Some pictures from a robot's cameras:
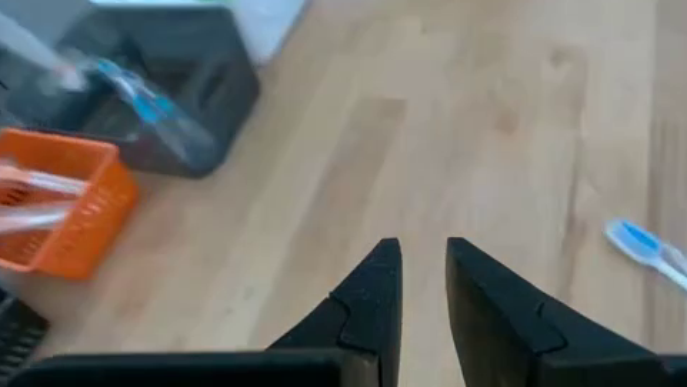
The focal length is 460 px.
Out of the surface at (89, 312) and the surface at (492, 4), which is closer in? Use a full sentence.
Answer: Of the surface at (492, 4) and the surface at (89, 312), the one nearer the lens is the surface at (89, 312).
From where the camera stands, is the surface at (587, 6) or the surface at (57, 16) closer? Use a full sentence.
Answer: Of the surface at (587, 6) and the surface at (57, 16), nearest the camera position is the surface at (587, 6).
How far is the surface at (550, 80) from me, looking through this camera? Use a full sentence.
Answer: The range from the camera to the surface at (550, 80) is 0.368 m.
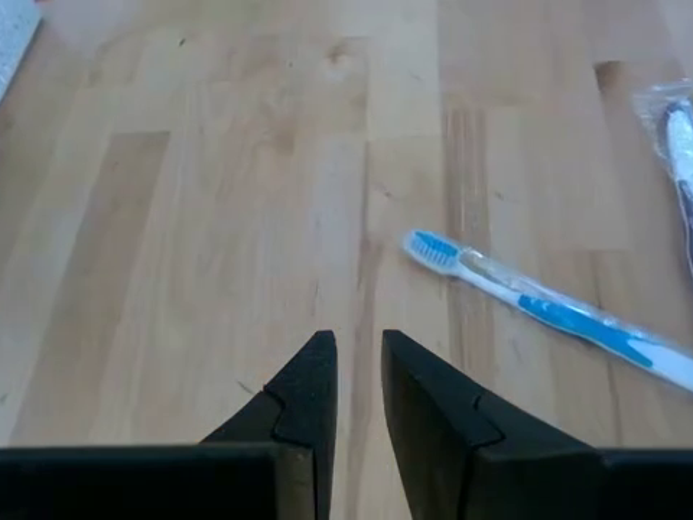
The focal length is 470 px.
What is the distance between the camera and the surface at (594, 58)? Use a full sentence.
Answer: The camera sees the surface at (594, 58) at a depth of 0.310 m.
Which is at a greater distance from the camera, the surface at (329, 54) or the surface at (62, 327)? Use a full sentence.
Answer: Comparing the surface at (329, 54) with the surface at (62, 327), the object at greater depth is the surface at (329, 54).
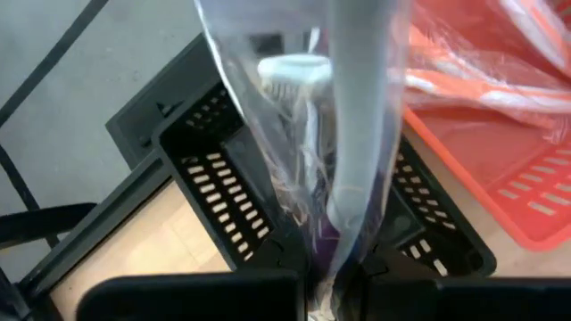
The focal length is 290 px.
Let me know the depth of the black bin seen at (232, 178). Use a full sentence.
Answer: The black bin seen at (232, 178) appears at a camera distance of 0.205 m.
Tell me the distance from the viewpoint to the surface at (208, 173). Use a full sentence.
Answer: Relative to the camera, the surface at (208, 173) sits at a depth of 0.190 m.
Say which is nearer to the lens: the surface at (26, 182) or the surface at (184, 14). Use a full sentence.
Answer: In the depth comparison of the surface at (26, 182) and the surface at (184, 14), the closer one is the surface at (184, 14).
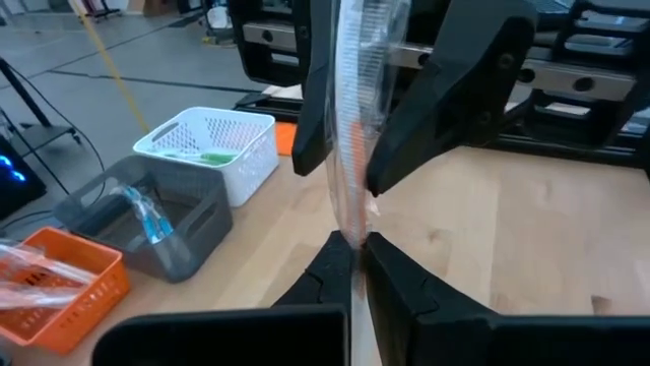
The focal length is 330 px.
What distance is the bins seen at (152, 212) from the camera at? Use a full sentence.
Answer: The depth at the bins seen at (152, 212) is 0.488 m.
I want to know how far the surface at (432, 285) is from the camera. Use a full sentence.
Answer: The depth at the surface at (432, 285) is 0.070 m.
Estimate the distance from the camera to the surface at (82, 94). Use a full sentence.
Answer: Relative to the camera, the surface at (82, 94) sits at a depth of 3.440 m.
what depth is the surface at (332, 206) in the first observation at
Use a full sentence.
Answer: From the look of it, the surface at (332, 206) in the first observation is 0.365 m from the camera.
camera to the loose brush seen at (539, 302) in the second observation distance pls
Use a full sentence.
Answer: The loose brush seen at (539, 302) in the second observation appears at a camera distance of 0.240 m.
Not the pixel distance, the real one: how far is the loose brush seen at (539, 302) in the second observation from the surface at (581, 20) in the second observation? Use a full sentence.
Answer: distance from the loose brush seen at (539, 302) in the second observation to the surface at (581, 20) in the second observation is roughly 0.210 m
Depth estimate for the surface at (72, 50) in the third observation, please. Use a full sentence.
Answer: In camera coordinates, the surface at (72, 50) in the third observation has a depth of 1.314 m.
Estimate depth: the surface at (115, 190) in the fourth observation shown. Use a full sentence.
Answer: From where the picture was taken, the surface at (115, 190) in the fourth observation shown is about 0.490 m away.
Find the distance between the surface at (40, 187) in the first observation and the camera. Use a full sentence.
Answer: The surface at (40, 187) in the first observation appears at a camera distance of 0.421 m.
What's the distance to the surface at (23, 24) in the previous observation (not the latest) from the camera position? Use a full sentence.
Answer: The camera is separated from the surface at (23, 24) in the previous observation (not the latest) by 1.412 m.
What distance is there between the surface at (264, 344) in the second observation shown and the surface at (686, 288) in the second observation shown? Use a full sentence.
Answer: Measured point to point, the surface at (264, 344) in the second observation shown and the surface at (686, 288) in the second observation shown are 0.212 m apart.
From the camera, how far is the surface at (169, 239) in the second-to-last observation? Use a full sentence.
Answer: The surface at (169, 239) in the second-to-last observation appears at a camera distance of 0.232 m.
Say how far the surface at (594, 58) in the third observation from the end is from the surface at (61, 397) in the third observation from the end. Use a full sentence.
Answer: The estimated distance from the surface at (61, 397) in the third observation from the end to the surface at (594, 58) in the third observation from the end is 0.384 m.
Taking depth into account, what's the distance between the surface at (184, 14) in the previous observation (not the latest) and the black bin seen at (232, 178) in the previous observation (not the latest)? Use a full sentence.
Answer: The direct distance between the surface at (184, 14) in the previous observation (not the latest) and the black bin seen at (232, 178) in the previous observation (not the latest) works out to 1.187 m.
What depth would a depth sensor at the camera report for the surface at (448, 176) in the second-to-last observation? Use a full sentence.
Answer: The surface at (448, 176) in the second-to-last observation lies at roughly 0.179 m from the camera.
